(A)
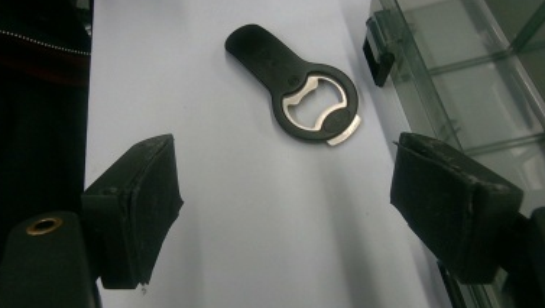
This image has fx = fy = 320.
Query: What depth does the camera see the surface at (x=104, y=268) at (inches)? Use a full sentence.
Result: The photo places the surface at (x=104, y=268) at a depth of 2.8 in.
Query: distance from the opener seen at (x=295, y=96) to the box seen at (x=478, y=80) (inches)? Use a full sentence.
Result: In the real scene, the opener seen at (x=295, y=96) and the box seen at (x=478, y=80) are separated by 3.8 in, point to point.
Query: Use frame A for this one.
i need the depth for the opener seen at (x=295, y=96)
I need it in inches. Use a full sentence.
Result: The distance from the camera to the opener seen at (x=295, y=96) comes out to 6.9 in.
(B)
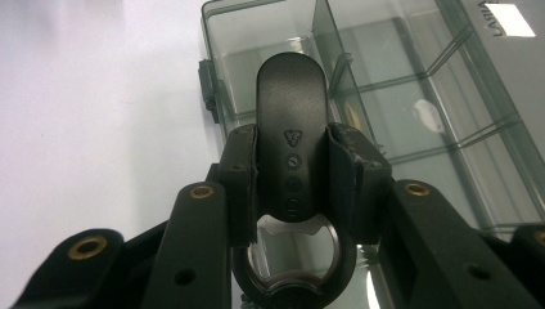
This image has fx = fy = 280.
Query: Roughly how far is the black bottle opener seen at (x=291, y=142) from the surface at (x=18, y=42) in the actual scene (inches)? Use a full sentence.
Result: The vector from the black bottle opener seen at (x=291, y=142) to the surface at (x=18, y=42) has a length of 8.9 in.
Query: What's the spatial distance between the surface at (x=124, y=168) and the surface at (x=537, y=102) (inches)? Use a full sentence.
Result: The surface at (x=124, y=168) and the surface at (x=537, y=102) sit about 10.0 in from each other.
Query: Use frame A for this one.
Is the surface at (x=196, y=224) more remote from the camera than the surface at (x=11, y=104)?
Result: no
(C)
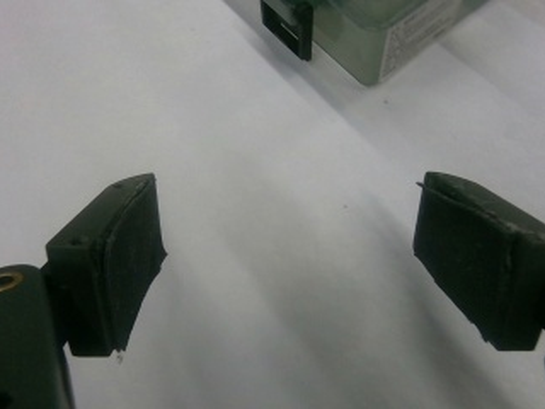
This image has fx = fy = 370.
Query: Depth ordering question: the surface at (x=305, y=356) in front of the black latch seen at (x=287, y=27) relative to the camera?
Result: yes
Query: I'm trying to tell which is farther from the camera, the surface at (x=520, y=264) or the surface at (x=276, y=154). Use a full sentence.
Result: Between the surface at (x=276, y=154) and the surface at (x=520, y=264), the one that lies farther from the camera is the surface at (x=276, y=154).
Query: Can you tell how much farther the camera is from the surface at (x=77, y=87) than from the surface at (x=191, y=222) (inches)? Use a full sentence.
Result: Taking the surface at (x=191, y=222) as the reference, the surface at (x=77, y=87) is farther away by 1.2 in.
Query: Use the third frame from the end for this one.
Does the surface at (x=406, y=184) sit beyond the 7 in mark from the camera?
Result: no
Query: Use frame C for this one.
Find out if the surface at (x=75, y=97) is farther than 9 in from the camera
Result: no
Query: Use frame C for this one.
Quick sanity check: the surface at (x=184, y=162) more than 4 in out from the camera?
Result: yes
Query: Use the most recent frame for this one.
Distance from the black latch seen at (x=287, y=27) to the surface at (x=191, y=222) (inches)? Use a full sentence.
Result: The distance from the surface at (x=191, y=222) to the black latch seen at (x=287, y=27) is 3.2 in.
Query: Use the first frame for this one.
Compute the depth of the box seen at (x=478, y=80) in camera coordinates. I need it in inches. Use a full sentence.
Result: The distance between the lens and the box seen at (x=478, y=80) is 6.6 in.
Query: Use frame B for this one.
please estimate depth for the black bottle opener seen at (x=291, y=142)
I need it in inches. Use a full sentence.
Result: The camera sees the black bottle opener seen at (x=291, y=142) at a depth of 3.6 in.
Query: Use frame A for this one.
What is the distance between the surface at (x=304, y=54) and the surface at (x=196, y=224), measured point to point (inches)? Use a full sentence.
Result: The distance of the surface at (x=304, y=54) from the surface at (x=196, y=224) is about 4.7 in.
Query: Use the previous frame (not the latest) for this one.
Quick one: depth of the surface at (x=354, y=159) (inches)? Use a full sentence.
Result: The surface at (x=354, y=159) sits 2.9 in from the camera.
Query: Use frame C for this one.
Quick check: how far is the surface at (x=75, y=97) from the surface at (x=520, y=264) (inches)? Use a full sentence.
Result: A straight line from the surface at (x=75, y=97) to the surface at (x=520, y=264) would be 6.7 in long.
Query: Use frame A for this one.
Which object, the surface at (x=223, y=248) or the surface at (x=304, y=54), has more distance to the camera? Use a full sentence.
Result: Out of the surface at (x=223, y=248) and the surface at (x=304, y=54), the one further from the camera is the surface at (x=304, y=54).
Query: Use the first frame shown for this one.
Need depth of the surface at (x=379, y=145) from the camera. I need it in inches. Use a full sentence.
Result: Along the camera's viewing axis, the surface at (x=379, y=145) is 6.4 in out.
